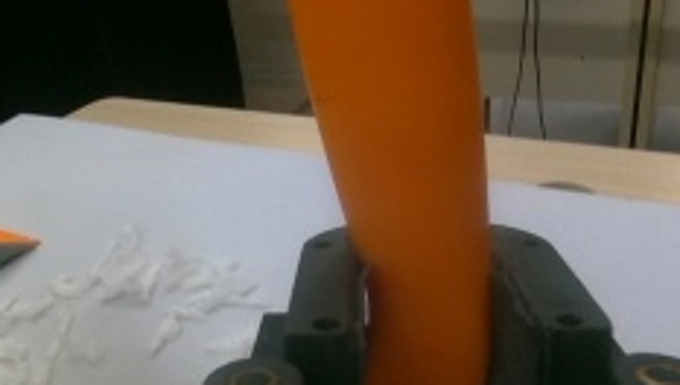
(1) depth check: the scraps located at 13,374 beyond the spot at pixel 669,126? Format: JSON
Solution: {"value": false}
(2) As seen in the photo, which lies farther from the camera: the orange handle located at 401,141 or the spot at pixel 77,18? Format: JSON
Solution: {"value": "spot at pixel 77,18"}
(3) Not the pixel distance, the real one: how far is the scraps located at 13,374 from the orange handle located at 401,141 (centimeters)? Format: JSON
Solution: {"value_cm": 31.5}
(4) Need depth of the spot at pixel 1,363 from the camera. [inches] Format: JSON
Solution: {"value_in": 13.1}
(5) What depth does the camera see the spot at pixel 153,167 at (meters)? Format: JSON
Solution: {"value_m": 0.511}
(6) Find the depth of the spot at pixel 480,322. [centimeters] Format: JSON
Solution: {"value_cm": 9.0}
